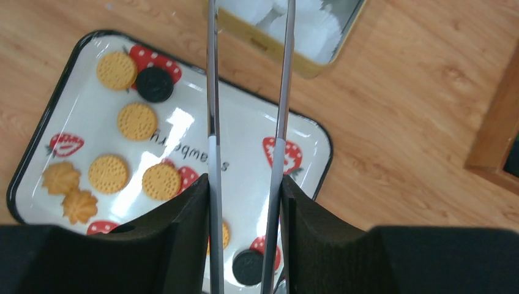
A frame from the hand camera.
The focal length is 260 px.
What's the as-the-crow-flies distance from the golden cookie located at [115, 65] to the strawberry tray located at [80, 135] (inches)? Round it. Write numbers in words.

four inches

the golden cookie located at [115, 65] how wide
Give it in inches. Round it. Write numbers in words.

two inches

